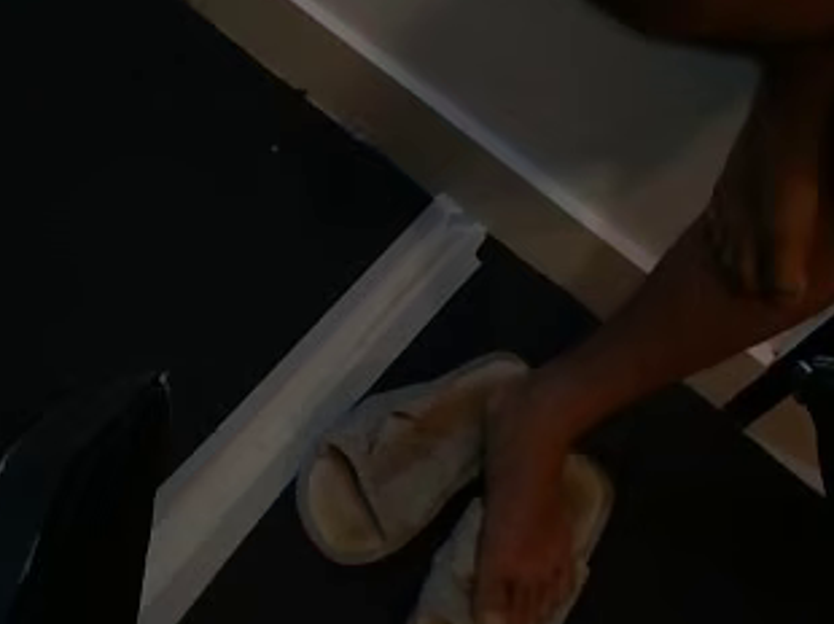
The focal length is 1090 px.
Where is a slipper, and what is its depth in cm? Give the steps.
Location: (377, 480)
Opposite edges: (366, 401), (455, 490)
Apparent span = sqrt((455 - 366)^2 + (490 - 401)^2) = 126 px
Physical span ≈ 11.0 cm
Depth = focal length * physical span / apparent span = 1090 * 11.0 / 126 = 95.2 cm
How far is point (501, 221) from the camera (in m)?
1.16
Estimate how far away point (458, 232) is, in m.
1.17
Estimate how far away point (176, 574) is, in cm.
84.4
